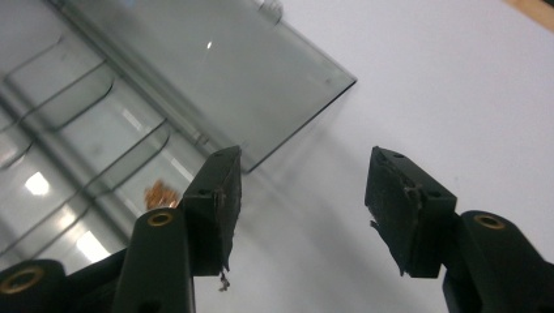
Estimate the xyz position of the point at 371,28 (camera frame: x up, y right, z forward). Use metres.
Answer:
(0.109, 0.081, 0.241)

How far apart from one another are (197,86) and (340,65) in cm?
11.1

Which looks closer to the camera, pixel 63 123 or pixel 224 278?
pixel 224 278

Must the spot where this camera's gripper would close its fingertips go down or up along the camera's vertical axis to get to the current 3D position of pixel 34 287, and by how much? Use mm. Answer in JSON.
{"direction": "down", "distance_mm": 17}

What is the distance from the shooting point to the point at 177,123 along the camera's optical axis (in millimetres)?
197

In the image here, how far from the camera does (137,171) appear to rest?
0.602 ft

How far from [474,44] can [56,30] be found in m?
0.340

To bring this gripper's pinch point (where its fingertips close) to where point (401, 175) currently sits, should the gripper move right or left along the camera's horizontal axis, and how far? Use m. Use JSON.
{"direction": "right", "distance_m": 0.027}

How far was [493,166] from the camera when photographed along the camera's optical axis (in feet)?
0.683

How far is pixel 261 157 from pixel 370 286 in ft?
0.349

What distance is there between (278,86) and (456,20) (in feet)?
0.585

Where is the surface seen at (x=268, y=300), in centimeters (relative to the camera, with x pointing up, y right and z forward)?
(-8.5, -0.5, 16.6)

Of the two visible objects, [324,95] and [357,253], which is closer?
[357,253]

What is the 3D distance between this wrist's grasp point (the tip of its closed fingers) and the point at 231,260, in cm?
8.9

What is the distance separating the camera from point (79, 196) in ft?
0.574

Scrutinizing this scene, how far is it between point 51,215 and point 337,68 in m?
0.219

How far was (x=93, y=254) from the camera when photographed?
0.542ft

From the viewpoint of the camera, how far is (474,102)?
22.5cm

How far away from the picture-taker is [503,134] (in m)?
0.218

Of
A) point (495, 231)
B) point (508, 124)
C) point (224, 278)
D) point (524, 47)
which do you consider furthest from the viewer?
point (524, 47)

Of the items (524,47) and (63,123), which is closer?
(63,123)

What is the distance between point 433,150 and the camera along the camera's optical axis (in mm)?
208

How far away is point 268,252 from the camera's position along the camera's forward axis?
0.175 meters

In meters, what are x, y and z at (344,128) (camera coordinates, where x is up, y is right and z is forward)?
(0.020, 0.049, 0.207)

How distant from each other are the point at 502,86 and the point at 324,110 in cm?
15.4

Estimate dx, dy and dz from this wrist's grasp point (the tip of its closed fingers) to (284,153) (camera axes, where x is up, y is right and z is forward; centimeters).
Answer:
(0.9, -0.4, 8.4)

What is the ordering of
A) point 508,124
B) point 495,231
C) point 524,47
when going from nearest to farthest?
point 495,231 < point 508,124 < point 524,47
